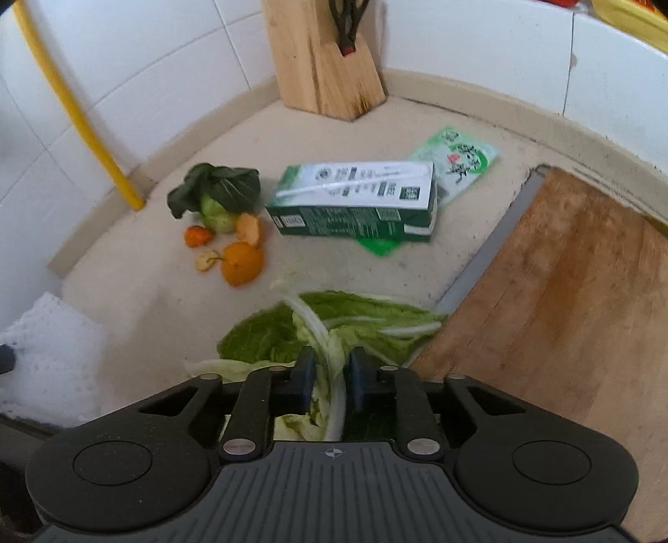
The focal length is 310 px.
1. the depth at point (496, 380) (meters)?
0.148 m
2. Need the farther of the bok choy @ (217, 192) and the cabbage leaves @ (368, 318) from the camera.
The bok choy
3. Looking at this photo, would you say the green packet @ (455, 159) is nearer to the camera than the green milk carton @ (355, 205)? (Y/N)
N
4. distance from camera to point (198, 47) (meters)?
0.346 m
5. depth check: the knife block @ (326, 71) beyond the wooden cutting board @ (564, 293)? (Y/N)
Y
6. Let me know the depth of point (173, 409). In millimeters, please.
73 mm
